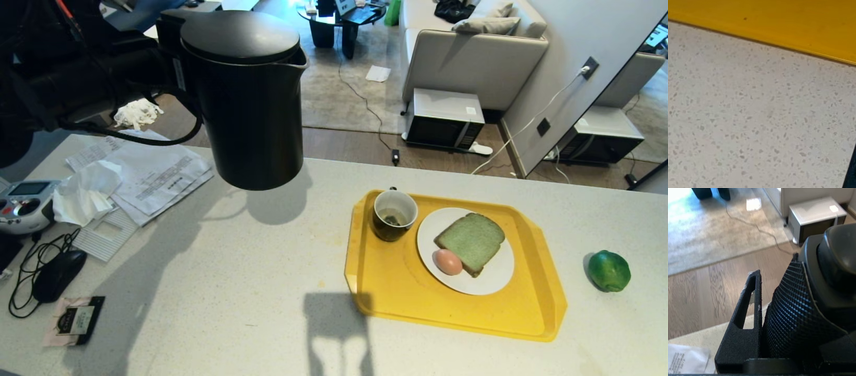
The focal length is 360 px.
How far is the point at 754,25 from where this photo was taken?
39.1 cm

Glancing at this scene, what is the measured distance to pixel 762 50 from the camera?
1.247 ft

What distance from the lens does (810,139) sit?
336 millimetres

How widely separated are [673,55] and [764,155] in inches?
5.63

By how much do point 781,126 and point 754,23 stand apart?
11.7 cm

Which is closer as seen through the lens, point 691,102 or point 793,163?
point 793,163

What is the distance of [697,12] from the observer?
1.353 feet

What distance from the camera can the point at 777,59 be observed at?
1.223 feet

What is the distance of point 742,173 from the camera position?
13.40 inches

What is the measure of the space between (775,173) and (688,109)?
10.6cm

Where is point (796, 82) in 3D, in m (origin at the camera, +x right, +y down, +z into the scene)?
(0.035, -0.011, 0.358)

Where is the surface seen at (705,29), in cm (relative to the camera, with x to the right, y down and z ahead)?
(-5.5, -6.7, 40.3)

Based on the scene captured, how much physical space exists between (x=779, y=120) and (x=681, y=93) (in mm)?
100

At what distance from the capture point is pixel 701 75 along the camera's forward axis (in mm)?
385

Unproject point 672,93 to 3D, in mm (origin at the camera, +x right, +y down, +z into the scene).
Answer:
(-82, 0, 385)

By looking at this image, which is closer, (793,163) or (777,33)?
(793,163)

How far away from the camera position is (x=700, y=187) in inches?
13.59

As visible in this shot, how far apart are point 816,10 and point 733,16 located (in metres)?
0.087

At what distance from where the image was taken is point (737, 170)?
342 mm

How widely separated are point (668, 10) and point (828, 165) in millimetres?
232

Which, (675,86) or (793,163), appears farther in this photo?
(675,86)
